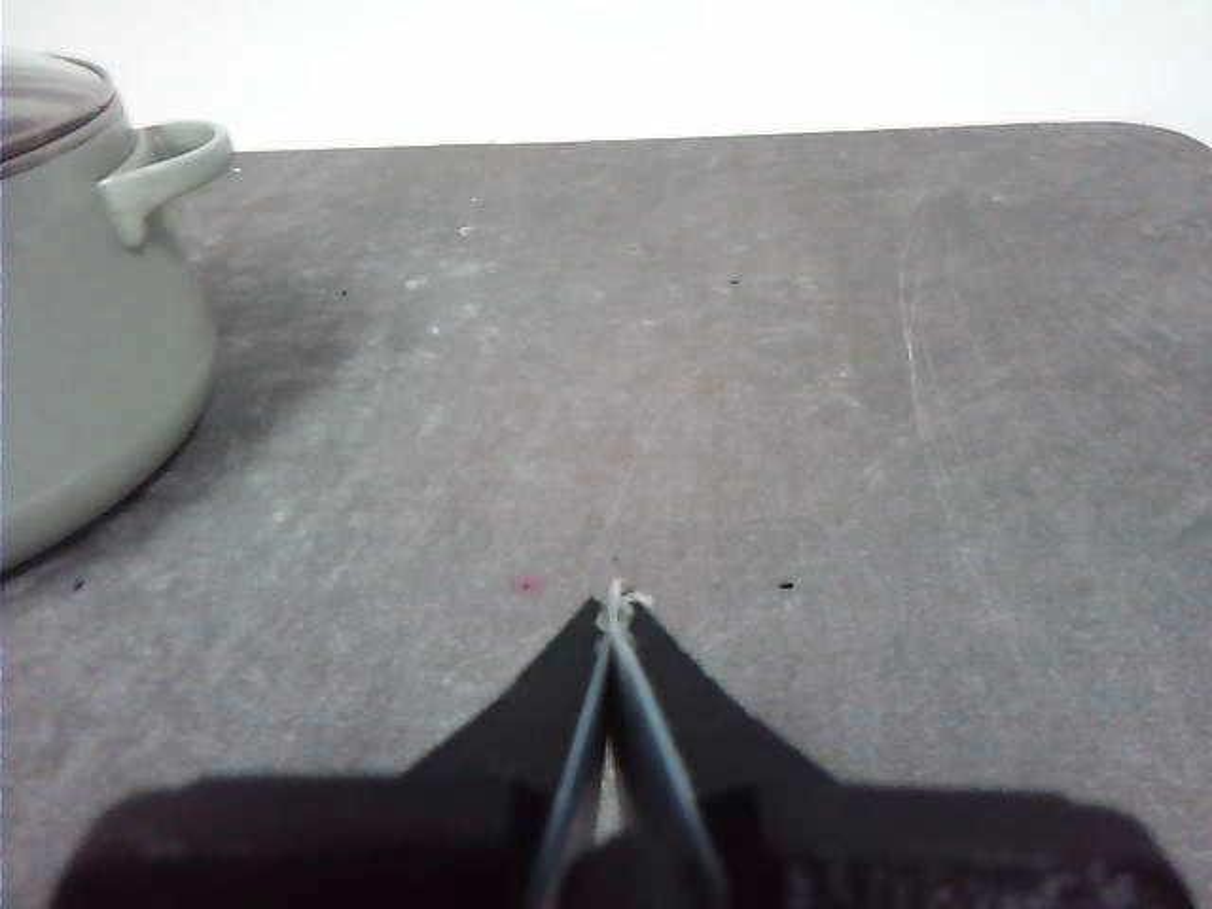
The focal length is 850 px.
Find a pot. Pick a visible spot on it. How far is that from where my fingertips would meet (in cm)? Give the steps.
Where the fingertips would meet: pixel (620, 616), depth ~ 13.4 cm
Pot: pixel (86, 341), depth ~ 28.7 cm
Ahead = object depth - fingertip depth = 28.7 - 13.4 = 15.3 cm
Right of the fingertips ~ -17.9 cm
Down from the fingertips ~ -6.3 cm
Distance = sqrt(ahead**2 + right**2 + down**2) = sqrt(15.3**2 + (-17.9)**2 + (-6.3)**2) = 24.4 cm
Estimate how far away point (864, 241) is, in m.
0.517
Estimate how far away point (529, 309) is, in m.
0.462
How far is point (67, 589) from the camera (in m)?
0.298
